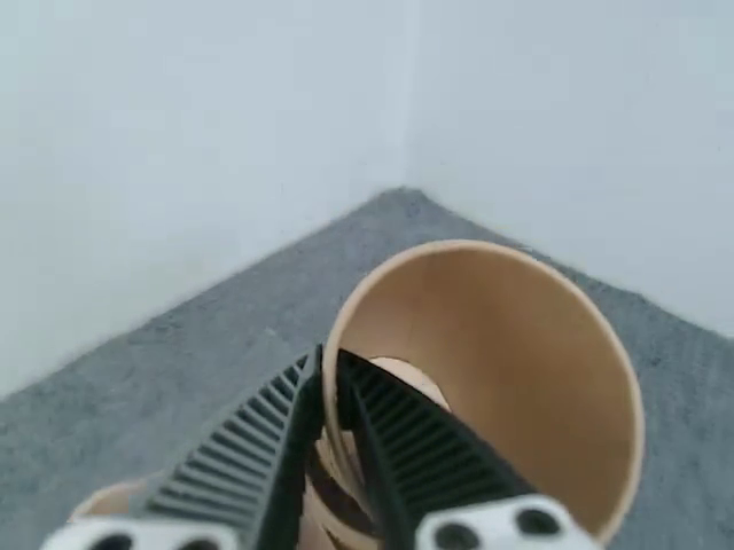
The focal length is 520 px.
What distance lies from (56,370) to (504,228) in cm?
47.8

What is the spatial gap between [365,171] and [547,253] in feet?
0.754

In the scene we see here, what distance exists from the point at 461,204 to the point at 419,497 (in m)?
0.591

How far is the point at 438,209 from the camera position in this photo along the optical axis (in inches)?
24.79

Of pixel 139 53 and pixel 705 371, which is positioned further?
pixel 705 371

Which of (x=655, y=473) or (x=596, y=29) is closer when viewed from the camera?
(x=655, y=473)

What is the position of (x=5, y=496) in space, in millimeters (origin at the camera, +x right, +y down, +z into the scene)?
(-222, 135, 317)

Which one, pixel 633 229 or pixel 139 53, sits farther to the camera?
pixel 633 229

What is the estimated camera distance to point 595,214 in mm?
540

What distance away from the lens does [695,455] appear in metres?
0.394

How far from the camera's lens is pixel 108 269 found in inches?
15.56

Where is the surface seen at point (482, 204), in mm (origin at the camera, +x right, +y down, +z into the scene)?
(143, -88, 629)

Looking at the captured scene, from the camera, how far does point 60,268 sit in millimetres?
366

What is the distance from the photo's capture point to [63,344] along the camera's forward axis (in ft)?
1.297

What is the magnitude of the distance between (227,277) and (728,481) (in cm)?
44.1

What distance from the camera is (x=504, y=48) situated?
1.727 ft

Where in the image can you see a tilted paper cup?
(494, 344)

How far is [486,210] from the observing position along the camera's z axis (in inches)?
24.68
